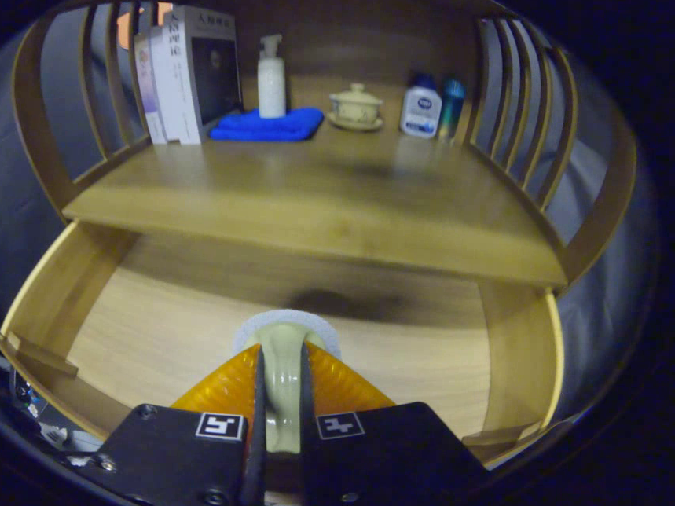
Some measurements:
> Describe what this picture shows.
A gripper with orange fingers holds a pale object over an open wooden drawer, below a wooden surface with books, a pump bottle on a blue cloth, a lidded cup and two other containers.
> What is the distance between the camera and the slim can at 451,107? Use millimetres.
329 millimeters
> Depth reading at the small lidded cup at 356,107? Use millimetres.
305 millimeters
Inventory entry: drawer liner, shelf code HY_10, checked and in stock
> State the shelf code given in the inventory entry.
HY_10
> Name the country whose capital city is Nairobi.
Nairobi is the capital of Kenya.
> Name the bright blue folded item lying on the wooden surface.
A blue cloth
